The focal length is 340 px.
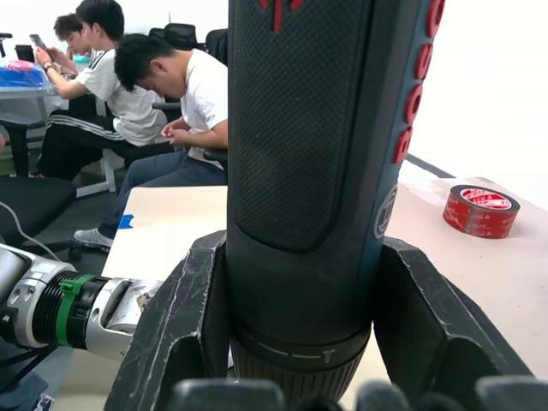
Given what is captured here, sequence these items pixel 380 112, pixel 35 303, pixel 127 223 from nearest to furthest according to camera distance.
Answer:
1. pixel 380 112
2. pixel 35 303
3. pixel 127 223

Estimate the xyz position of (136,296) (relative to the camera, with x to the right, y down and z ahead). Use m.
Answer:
(-0.108, 0.072, 0.259)

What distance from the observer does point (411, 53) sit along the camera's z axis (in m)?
0.05

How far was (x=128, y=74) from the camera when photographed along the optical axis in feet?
4.00

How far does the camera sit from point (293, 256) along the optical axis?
0.07 meters

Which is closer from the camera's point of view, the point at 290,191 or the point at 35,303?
the point at 290,191

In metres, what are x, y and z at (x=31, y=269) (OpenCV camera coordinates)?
(-0.190, 0.051, 0.258)

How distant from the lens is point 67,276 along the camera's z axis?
0.26 meters

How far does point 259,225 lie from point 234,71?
0.094ft

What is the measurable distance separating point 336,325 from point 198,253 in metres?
0.03

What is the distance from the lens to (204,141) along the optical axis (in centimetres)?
122.4

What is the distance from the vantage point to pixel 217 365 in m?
0.06

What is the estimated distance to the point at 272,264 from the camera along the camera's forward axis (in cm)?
6.7

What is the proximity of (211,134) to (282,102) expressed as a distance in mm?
1182

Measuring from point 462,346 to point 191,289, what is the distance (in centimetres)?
4.8

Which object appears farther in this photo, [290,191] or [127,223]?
[127,223]

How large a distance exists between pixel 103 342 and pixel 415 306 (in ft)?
0.84

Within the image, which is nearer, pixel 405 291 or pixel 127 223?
pixel 405 291

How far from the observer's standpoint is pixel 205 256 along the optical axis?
0.07 meters

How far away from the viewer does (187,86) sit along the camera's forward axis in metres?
1.27

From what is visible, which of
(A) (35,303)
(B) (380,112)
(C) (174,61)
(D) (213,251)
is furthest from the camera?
(C) (174,61)

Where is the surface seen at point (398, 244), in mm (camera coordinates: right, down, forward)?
(28, 9, 77)

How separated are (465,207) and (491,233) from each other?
0.06 m
